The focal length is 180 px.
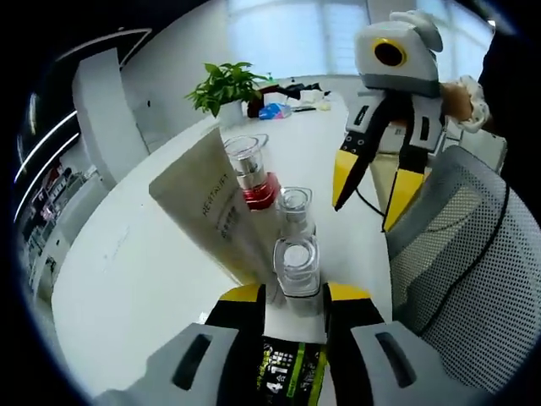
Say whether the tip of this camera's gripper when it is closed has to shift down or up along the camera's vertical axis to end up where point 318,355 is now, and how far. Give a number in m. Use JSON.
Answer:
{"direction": "down", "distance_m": 0.101}

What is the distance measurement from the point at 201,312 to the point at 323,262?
17.5 cm

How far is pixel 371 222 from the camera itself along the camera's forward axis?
10.04 inches

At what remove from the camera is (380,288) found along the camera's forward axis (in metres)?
0.179

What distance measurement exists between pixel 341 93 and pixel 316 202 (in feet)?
6.389

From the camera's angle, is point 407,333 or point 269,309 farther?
point 269,309

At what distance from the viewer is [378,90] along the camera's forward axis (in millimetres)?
129

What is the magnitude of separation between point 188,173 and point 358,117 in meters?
0.144

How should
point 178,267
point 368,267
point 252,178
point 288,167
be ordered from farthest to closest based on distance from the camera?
point 288,167 > point 178,267 > point 368,267 > point 252,178

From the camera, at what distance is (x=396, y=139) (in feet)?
5.305

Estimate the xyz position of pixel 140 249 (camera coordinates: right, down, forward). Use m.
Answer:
(-0.311, 0.089, 0.275)

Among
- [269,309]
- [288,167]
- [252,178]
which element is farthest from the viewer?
[288,167]

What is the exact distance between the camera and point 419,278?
0.544ft

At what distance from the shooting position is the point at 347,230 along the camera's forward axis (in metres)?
0.254

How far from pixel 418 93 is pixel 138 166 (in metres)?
1.179

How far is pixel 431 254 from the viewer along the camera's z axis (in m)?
0.161

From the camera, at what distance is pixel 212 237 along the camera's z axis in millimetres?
82

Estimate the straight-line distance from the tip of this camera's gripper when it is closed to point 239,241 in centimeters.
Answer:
4.6

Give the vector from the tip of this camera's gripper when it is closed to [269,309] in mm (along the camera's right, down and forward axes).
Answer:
(-19, 67, 59)

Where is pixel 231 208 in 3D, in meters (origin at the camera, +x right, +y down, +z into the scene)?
(-0.032, 0.000, 0.099)

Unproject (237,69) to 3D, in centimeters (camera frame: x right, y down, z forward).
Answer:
(-23.9, -66.3, 64.4)

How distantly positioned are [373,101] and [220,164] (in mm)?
145

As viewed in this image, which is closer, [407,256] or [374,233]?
[407,256]

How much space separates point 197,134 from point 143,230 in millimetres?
732

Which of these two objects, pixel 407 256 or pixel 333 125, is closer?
pixel 407 256

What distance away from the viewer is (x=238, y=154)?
11.4 centimetres

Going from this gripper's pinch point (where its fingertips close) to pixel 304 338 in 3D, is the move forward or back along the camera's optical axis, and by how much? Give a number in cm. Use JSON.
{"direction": "forward", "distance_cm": 2.9}
